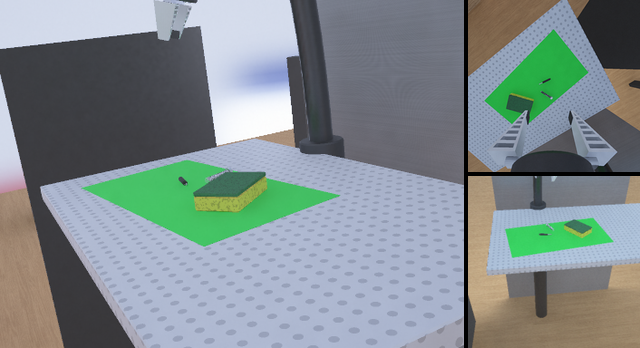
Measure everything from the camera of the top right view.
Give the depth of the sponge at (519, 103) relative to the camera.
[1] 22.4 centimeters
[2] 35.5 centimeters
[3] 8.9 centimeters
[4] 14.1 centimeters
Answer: [2] 35.5 centimeters
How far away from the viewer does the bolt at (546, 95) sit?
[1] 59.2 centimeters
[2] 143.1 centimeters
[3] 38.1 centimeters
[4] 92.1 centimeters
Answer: [3] 38.1 centimeters
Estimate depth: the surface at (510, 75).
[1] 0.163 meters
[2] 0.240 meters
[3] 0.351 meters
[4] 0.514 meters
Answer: [3] 0.351 meters
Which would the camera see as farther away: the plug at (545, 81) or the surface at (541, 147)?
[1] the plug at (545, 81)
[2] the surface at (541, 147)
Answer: [2] the surface at (541, 147)
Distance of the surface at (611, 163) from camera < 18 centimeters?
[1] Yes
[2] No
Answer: [2] No
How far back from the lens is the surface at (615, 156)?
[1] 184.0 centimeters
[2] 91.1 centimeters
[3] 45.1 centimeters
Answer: [3] 45.1 centimeters
